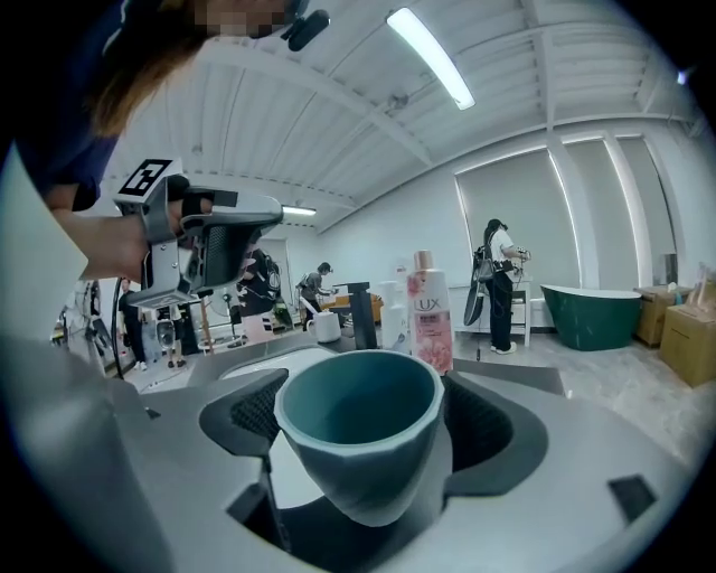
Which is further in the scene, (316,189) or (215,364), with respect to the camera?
(316,189)

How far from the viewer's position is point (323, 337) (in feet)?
1.790

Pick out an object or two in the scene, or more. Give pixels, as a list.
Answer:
- cup (359,432)

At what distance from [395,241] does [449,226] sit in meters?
1.201

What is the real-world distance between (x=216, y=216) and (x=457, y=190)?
342.7 cm

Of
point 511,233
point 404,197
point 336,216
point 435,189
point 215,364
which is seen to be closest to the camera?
point 215,364

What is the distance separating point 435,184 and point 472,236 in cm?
121.4

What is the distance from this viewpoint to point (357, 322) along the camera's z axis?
43.0 centimetres

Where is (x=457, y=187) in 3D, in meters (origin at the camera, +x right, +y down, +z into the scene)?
(1.717, -1.753, 2.498)

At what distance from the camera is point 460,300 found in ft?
6.953

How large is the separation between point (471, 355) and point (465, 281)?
1.442 metres

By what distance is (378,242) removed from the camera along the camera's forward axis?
3.951m

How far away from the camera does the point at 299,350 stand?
1.709 feet

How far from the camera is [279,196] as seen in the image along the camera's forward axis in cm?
284.8

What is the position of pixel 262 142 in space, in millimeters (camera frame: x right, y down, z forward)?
(-1371, -2020, 1743)

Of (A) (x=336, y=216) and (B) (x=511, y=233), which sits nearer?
(B) (x=511, y=233)

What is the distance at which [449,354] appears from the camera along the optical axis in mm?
258

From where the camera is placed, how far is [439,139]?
2052 millimetres
